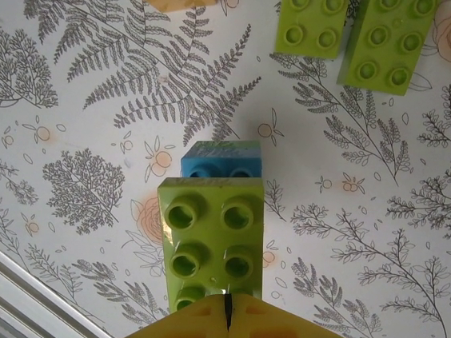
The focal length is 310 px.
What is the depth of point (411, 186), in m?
0.19
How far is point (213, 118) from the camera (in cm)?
19.1
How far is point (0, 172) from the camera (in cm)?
21.6
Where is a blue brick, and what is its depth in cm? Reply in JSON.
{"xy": [221, 164], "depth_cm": 12.2}
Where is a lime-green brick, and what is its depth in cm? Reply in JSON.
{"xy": [212, 240], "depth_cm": 9.7}
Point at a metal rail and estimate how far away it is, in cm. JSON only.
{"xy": [13, 320], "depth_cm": 26.1}
